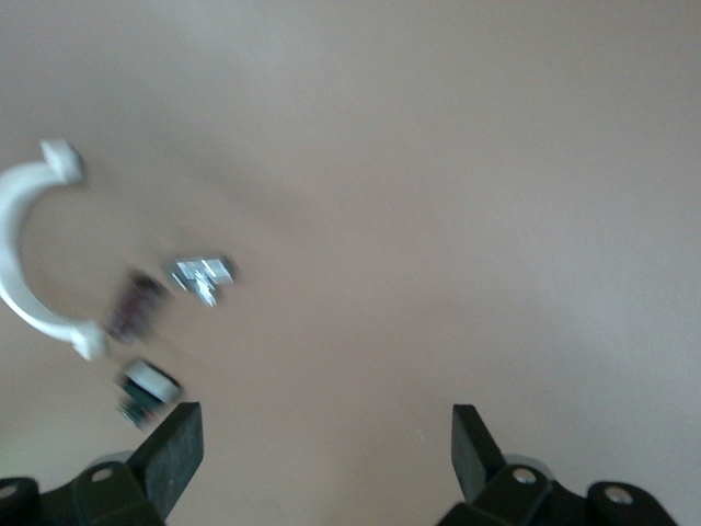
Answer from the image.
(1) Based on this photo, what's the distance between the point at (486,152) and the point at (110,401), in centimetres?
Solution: ~45.2 centimetres
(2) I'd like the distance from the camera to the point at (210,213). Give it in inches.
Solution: 15.7 inches or so.
